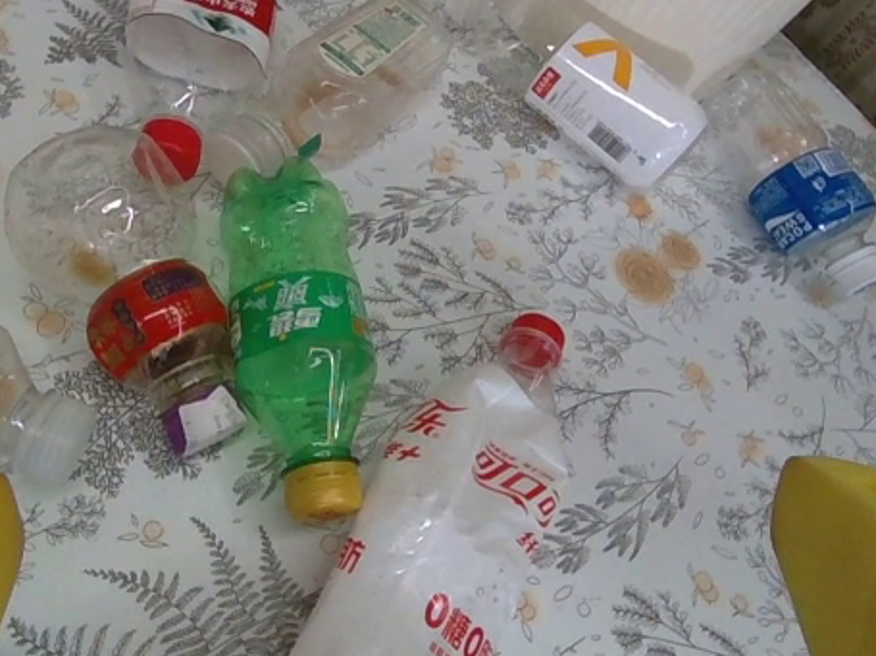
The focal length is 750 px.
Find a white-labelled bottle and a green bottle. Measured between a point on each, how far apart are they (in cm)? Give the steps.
White-labelled bottle: at (611, 99), depth ≈ 46.3 cm
Green bottle: at (297, 345), depth ≈ 30.2 cm
Offset across the image ≈ 21.8 cm
Depth offset = 46.3 − 30.2 = 16.1 cm
Total distance = √(offset across the image² + depth offset²) = √(21.8² + 16.1²) = 27.1 cm
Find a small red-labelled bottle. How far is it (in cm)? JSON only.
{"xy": [160, 328], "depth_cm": 29.6}
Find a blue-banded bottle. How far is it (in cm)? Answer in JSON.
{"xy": [803, 199], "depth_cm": 47.8}
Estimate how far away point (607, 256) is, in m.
0.463
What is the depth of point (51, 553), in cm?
28.5
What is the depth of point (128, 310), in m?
0.296
